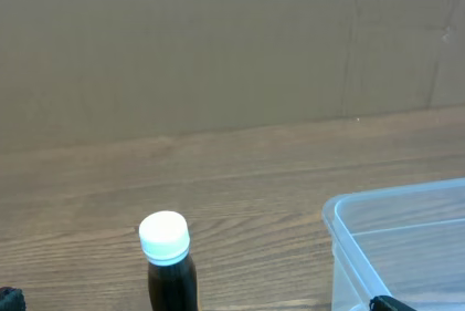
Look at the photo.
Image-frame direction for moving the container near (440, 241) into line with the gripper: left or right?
Left.

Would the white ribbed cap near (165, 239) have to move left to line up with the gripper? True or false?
False.

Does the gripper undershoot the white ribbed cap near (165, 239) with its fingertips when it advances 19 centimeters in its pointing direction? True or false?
False.

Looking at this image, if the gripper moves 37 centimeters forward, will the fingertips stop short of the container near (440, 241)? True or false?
False.

